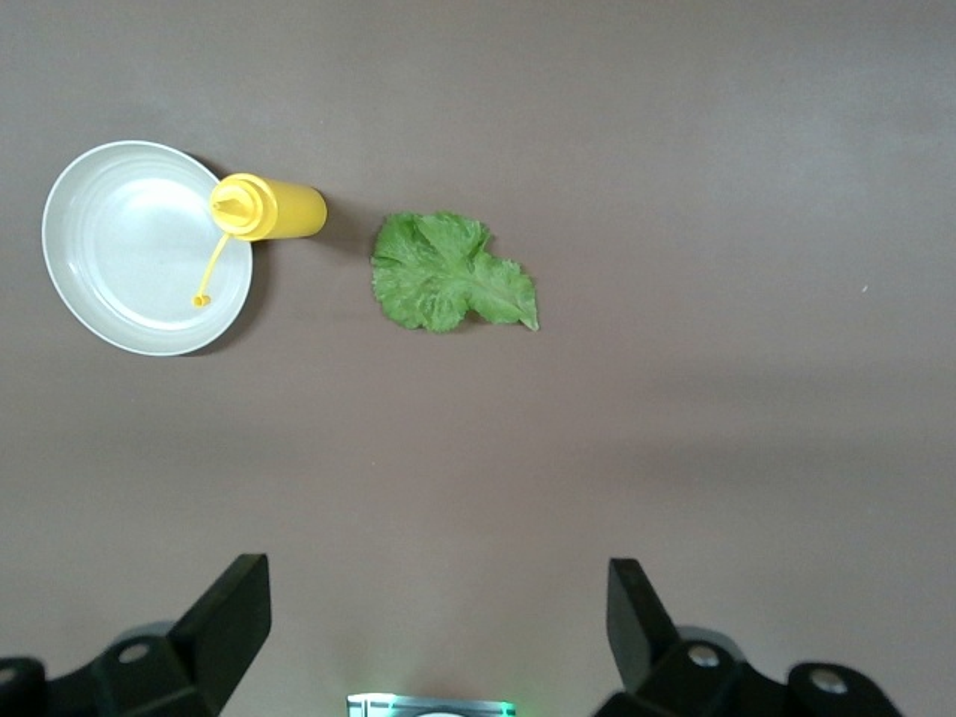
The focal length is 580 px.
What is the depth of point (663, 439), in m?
0.586
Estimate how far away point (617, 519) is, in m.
0.608
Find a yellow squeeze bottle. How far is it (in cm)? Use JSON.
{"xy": [269, 209], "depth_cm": 41.3}
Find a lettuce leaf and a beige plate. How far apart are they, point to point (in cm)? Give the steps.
Lettuce leaf: at (448, 277), depth ≈ 54.4 cm
Beige plate: at (112, 247), depth ≈ 55.5 cm
Offset in the image plane ≈ 32.8 cm
Depth offset = 55.5 − 54.4 = 1.1 cm
Straight-line distance = √(offset in the image plane² + depth offset²) = √(32.8² + 1.1²) = 32.8 cm
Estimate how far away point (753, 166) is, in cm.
52.4
